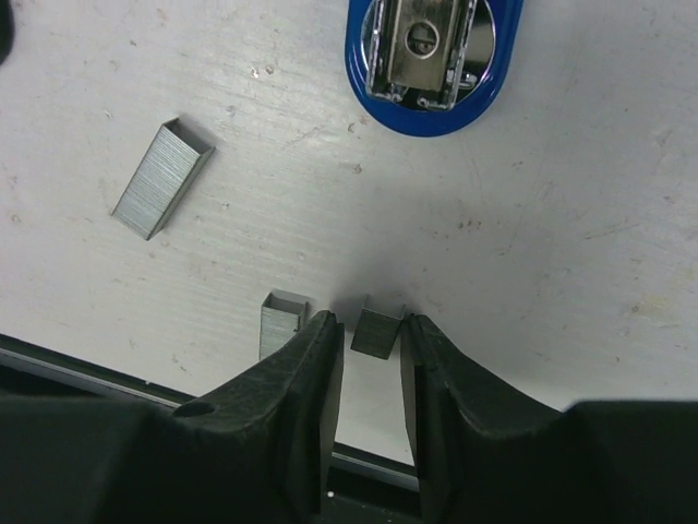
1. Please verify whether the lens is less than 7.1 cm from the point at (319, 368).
no
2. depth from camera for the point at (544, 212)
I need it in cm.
12.2 cm
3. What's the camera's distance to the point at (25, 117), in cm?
14.1 cm
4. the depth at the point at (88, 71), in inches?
5.1 in
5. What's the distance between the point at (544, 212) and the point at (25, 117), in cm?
14.9 cm
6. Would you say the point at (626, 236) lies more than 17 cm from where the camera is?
no
